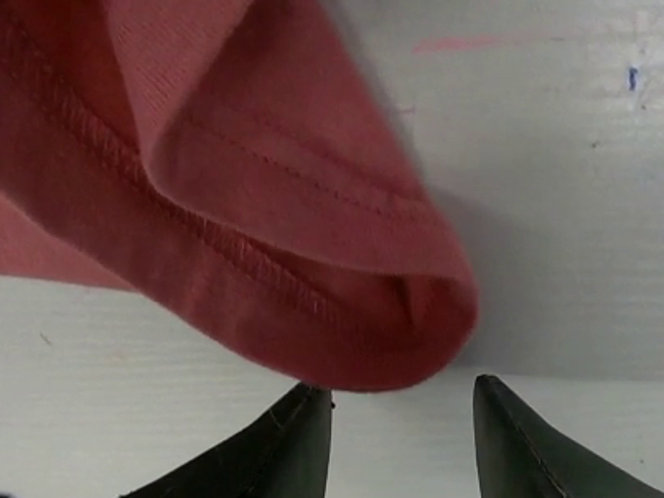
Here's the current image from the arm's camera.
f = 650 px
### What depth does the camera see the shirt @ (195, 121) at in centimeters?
11.2 centimeters

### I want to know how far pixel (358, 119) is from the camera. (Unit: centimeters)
12.2 centimeters

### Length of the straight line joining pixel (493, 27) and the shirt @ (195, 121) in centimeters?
5.3 centimeters

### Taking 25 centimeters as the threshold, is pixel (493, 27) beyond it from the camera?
no

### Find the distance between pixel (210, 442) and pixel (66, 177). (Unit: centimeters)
10.0 centimeters

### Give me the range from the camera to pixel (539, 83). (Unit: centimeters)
11.7 centimeters

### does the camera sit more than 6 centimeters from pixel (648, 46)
yes

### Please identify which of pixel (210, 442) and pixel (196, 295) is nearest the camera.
pixel (196, 295)

